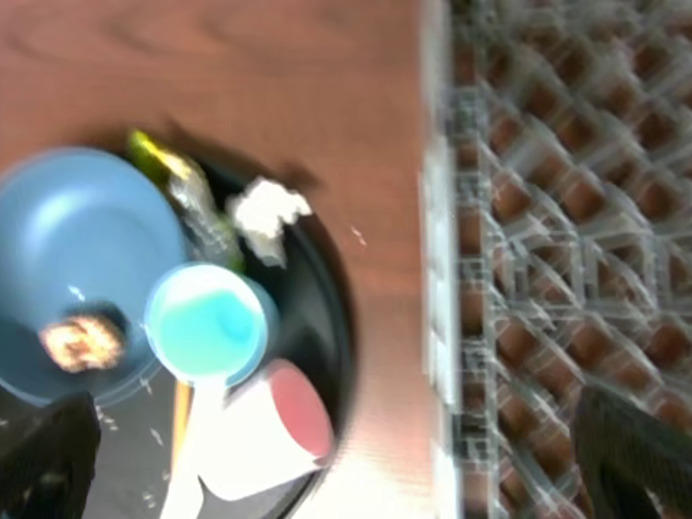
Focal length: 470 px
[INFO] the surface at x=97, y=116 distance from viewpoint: 42.3cm.
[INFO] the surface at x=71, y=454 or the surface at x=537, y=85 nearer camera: The surface at x=71, y=454.
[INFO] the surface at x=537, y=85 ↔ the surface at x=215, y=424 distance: 35.3cm.
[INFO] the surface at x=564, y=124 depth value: 36.0cm.
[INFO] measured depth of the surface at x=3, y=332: 38.6cm.
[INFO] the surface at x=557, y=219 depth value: 35.4cm.
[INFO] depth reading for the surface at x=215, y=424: 33.8cm.
